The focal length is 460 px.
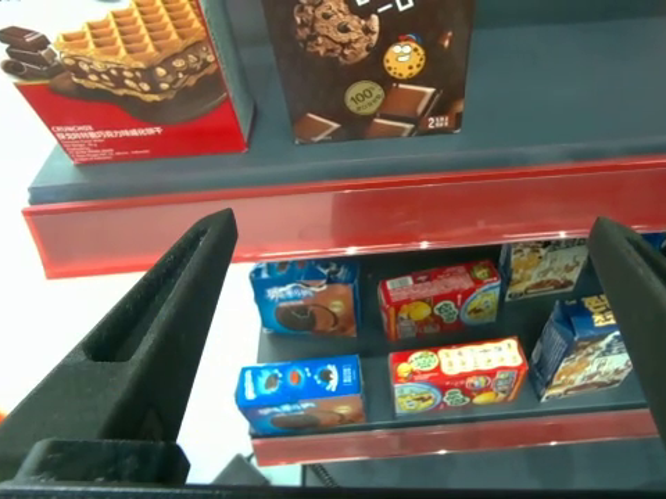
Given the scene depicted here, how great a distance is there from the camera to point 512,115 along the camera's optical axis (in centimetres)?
22.9

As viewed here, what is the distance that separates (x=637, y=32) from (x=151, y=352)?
0.35 metres

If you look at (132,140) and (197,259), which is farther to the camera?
(132,140)

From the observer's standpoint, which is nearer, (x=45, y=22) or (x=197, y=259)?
(x=197, y=259)

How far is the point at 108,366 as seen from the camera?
0.08 meters

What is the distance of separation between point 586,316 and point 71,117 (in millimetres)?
407

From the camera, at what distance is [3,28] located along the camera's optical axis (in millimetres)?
181

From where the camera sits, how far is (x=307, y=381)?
454mm

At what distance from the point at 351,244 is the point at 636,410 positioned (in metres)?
0.45

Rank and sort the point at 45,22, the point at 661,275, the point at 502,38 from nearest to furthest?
the point at 661,275
the point at 45,22
the point at 502,38

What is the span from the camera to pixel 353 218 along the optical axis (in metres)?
0.21

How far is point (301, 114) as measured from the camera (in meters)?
0.21

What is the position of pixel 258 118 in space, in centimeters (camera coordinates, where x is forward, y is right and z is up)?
(24.1, -3.8, 6.8)

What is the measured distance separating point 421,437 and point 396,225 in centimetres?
35.6

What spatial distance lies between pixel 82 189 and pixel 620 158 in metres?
0.26

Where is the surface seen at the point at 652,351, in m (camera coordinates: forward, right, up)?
(0.089, 0.068, -0.022)

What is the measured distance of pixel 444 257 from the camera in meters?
0.55

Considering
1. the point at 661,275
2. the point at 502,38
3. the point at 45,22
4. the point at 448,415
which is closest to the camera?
the point at 661,275

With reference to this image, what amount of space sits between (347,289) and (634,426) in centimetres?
37.3

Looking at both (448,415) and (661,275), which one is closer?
(661,275)

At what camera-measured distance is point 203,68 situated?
194mm

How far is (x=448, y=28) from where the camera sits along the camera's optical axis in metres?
0.18

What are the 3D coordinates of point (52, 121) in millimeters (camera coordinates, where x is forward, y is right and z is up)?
(212, -123, 57)
